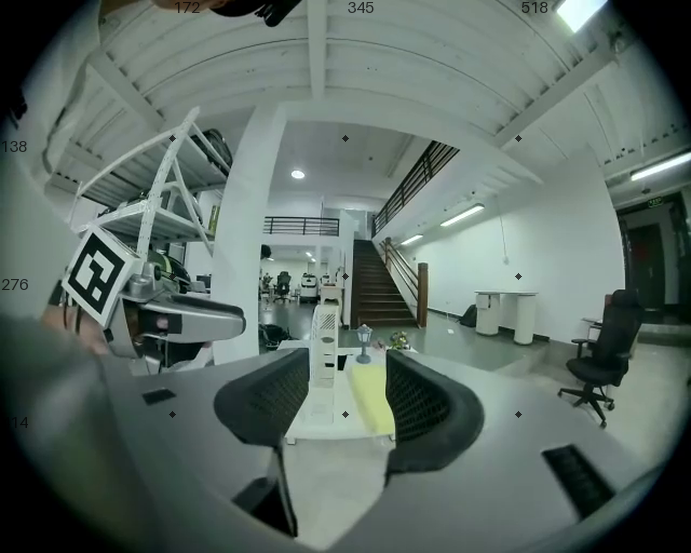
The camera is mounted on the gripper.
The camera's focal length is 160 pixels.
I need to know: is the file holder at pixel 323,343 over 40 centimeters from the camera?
Yes

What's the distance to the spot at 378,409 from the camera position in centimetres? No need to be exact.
Somewhere near 39 centimeters.

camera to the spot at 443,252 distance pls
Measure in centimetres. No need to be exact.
Estimated at 400 centimeters.

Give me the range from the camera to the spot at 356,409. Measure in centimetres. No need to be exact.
Around 43 centimeters.

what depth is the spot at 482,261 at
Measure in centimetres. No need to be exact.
Maybe 276 centimeters.

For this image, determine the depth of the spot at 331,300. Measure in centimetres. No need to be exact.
Around 331 centimeters.

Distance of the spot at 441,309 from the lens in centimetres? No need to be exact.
The spot at 441,309 sits about 400 centimeters away.

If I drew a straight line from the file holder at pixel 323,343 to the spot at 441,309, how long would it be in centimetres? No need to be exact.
440 centimeters

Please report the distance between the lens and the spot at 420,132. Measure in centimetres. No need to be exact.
Approximately 125 centimeters.

